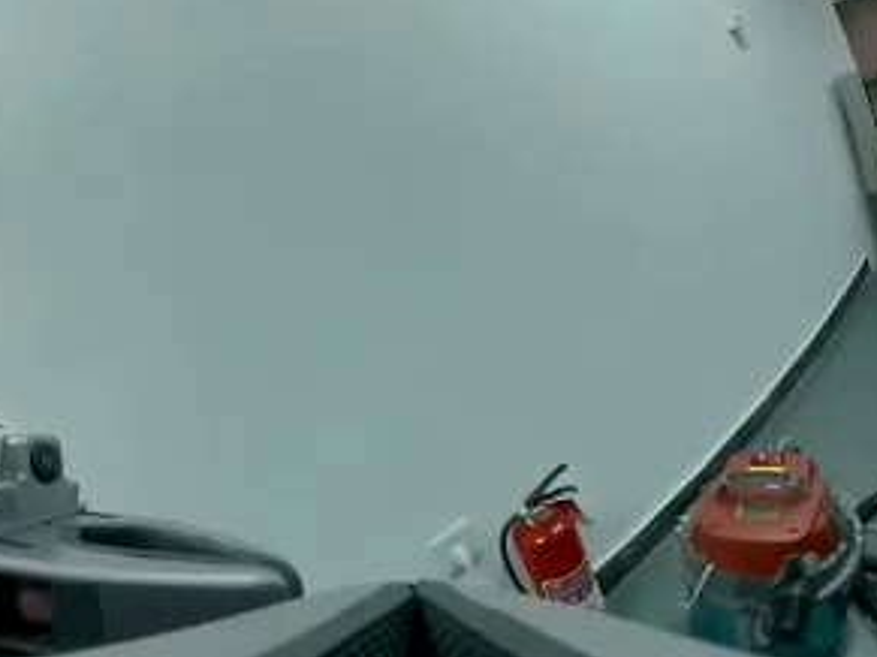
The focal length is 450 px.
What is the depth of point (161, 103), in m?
0.625
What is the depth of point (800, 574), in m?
0.470
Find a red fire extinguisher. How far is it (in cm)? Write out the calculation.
Pixel: (543, 531)
Edge pixels: (500, 553), (577, 537)
Span in pixels = √((577 - 500)² + (553 - 537)²) = 79 px
Actual span ≈ 15.3 cm
Depth = focal length × actual span / span in pixels = 450 × 15.3 / 79 = 87.2 cm
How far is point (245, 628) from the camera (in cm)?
8.1
